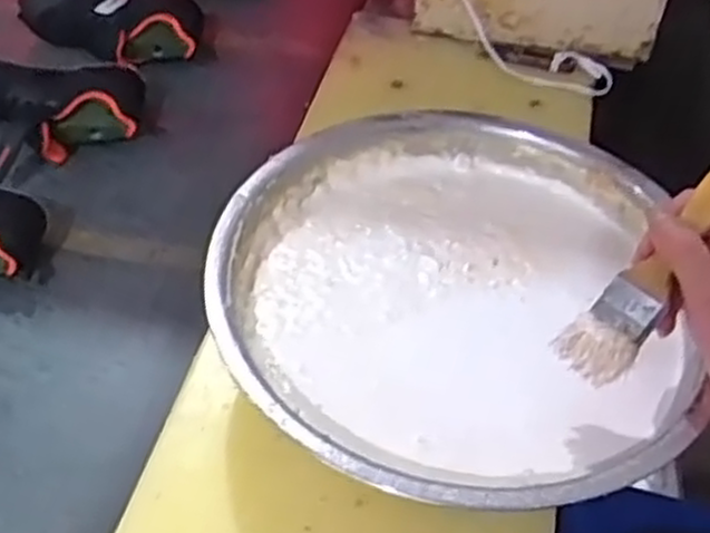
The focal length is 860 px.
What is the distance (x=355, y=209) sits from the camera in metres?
0.662

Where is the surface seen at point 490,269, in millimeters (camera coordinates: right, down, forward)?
(98, 2, 618)

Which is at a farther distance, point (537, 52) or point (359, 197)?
point (537, 52)

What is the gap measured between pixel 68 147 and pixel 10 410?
12.57 inches

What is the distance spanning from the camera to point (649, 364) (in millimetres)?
554

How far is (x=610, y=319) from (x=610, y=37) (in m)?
0.486

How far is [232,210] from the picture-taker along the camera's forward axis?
0.597 metres

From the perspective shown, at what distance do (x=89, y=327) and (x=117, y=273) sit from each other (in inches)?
2.63

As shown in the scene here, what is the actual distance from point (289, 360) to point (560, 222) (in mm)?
243

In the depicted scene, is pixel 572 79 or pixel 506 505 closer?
pixel 506 505

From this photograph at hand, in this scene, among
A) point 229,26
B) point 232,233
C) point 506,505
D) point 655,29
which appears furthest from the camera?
point 229,26

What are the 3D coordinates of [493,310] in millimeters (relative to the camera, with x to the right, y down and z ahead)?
(96, 31, 596)

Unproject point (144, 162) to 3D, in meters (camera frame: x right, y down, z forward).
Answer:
(-0.210, -0.104, 0.855)

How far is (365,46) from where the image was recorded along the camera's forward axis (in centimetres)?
90.4

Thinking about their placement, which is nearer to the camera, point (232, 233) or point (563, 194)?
point (232, 233)

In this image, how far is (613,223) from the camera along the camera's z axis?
2.113 ft

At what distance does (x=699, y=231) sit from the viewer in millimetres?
485

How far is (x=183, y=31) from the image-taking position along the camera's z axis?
96.3 cm

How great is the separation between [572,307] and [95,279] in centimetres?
39.9

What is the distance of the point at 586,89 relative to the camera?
34.27 inches

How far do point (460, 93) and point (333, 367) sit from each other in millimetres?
422

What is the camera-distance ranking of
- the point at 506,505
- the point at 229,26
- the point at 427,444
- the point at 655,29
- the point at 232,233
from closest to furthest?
the point at 506,505 < the point at 427,444 < the point at 232,233 < the point at 655,29 < the point at 229,26

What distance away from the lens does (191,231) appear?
31.13 inches
